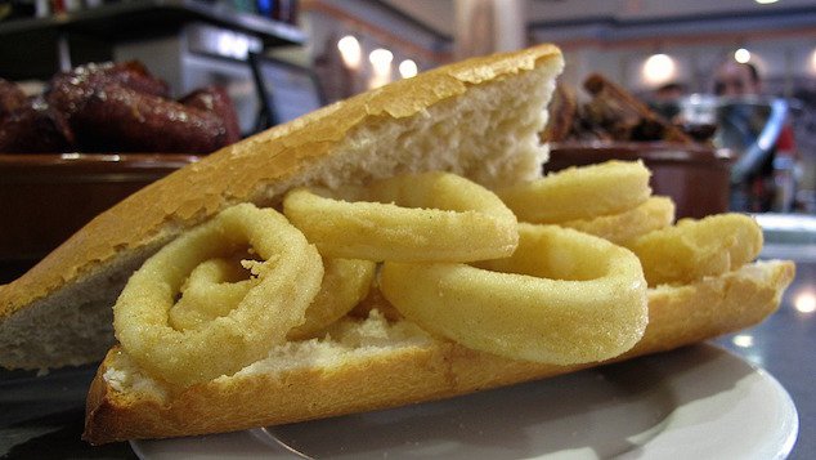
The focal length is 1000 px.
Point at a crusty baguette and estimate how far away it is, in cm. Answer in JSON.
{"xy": [398, 365], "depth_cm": 26.1}
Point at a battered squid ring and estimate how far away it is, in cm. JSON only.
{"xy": [532, 299], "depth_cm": 24.9}
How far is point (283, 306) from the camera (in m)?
0.24
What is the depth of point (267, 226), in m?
0.26
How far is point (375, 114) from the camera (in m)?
0.27
